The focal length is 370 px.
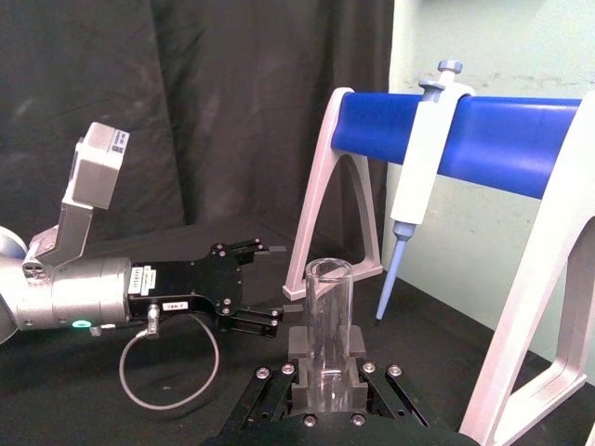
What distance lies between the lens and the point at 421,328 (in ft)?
1.508

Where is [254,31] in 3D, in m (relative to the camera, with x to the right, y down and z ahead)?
(-0.082, -0.372, 0.701)

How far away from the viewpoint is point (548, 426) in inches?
12.93

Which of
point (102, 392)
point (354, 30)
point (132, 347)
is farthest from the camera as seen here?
point (354, 30)

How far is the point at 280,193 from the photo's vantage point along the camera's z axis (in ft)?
2.765

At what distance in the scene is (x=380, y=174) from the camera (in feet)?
2.920

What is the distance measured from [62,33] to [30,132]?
16.3 cm

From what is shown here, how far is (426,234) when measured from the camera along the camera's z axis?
2.885 ft

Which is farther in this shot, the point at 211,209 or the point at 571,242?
the point at 211,209

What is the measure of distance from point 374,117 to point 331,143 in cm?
7.5

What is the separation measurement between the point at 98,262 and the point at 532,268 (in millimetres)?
336

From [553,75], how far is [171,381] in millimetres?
707

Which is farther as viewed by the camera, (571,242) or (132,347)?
(132,347)

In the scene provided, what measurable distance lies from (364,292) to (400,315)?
0.227ft

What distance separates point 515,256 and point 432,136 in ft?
1.755

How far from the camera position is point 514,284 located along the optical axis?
25.8 cm

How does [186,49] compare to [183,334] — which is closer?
[183,334]

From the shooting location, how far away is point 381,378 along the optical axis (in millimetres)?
136

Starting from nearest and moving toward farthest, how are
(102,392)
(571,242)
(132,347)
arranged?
1. (571,242)
2. (102,392)
3. (132,347)

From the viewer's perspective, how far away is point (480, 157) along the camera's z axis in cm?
29.4

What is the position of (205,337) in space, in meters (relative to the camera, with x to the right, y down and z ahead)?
(-0.107, 0.135, 0.431)

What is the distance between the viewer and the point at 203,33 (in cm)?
66.5

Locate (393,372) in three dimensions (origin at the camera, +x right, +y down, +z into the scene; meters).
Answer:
(0.036, 0.056, 0.137)
